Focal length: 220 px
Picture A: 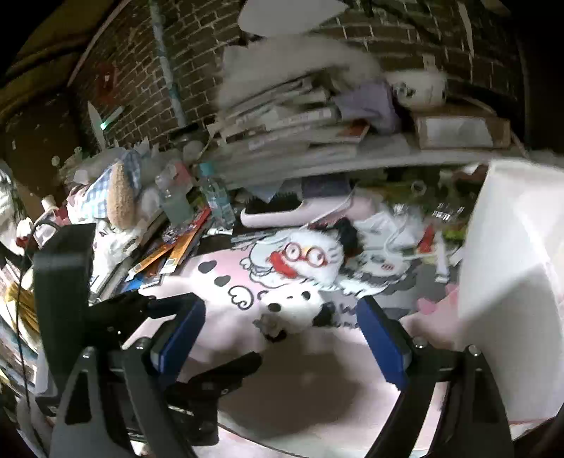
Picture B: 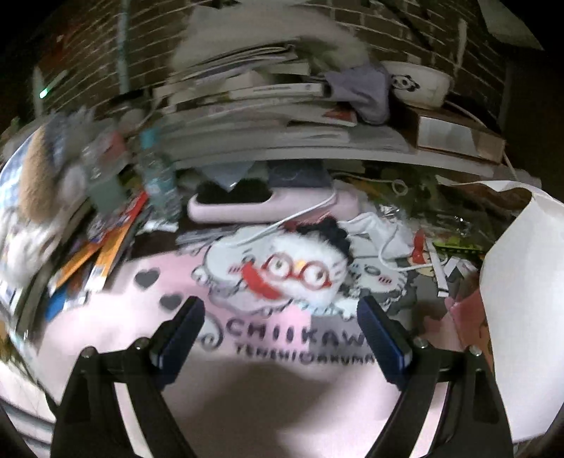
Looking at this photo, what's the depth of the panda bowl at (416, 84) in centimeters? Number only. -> 18.5
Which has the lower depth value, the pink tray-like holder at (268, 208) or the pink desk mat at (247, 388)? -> pink desk mat
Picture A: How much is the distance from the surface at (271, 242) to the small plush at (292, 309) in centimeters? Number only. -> 13.2
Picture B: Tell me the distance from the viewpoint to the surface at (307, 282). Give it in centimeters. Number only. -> 15.0
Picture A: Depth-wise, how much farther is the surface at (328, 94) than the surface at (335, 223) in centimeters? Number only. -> 5.1
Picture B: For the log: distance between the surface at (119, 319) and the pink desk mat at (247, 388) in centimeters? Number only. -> 12.9
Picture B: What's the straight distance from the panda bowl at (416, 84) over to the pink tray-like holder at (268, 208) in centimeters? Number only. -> 25.6
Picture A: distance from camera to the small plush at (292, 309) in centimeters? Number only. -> 17.7
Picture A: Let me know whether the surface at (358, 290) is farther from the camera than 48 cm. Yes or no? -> no
